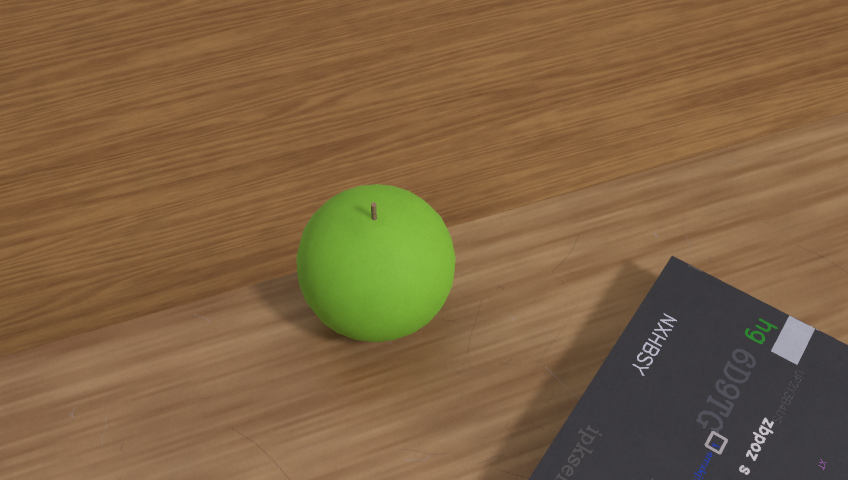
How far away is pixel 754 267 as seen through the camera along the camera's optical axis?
0.50 m

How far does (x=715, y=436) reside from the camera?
16.18 inches

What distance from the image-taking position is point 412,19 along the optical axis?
6.632 ft

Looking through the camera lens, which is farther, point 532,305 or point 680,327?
point 532,305

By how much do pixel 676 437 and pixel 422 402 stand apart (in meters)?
0.12

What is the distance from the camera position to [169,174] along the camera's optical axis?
5.717 ft

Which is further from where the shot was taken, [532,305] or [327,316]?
[532,305]

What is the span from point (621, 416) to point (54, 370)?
27.8 cm

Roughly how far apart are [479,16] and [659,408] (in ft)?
5.62

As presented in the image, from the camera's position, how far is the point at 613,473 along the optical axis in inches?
15.74

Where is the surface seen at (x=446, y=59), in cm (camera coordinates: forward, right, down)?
(194.6, 4.8, -38.5)

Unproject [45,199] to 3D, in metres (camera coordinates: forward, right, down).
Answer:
(1.702, -0.706, -0.075)

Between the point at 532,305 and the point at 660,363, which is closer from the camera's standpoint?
the point at 660,363

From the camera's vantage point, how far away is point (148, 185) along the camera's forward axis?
172.6cm

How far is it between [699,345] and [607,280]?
0.07 meters

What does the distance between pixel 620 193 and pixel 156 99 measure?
1.51 m

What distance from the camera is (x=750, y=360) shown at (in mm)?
435

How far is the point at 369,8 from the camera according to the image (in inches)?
80.38

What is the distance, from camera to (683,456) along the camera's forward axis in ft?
1.33

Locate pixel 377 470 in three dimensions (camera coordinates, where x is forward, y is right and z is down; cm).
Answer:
(42.8, -2.2, 10.8)

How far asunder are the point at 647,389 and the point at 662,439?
25mm
